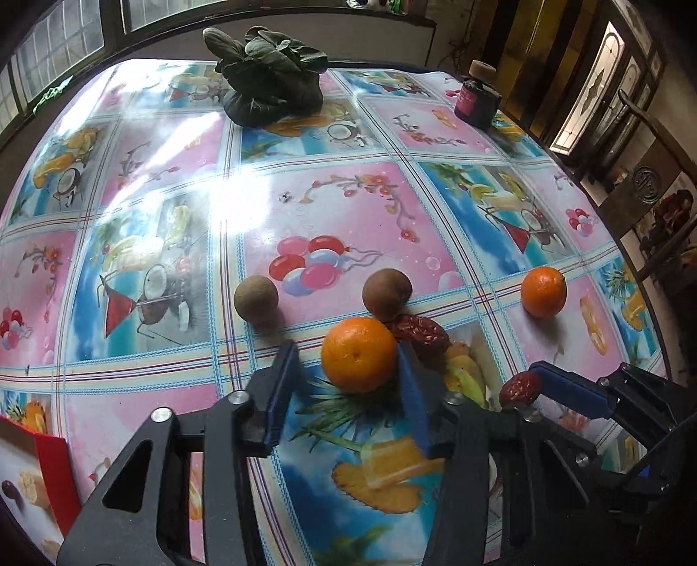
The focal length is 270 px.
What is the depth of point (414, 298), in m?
0.150
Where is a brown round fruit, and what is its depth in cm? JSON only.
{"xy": [388, 288], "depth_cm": 12.7}
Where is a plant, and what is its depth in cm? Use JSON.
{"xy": [272, 73], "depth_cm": 20.5}
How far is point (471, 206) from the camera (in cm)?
19.5
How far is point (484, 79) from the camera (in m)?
0.237
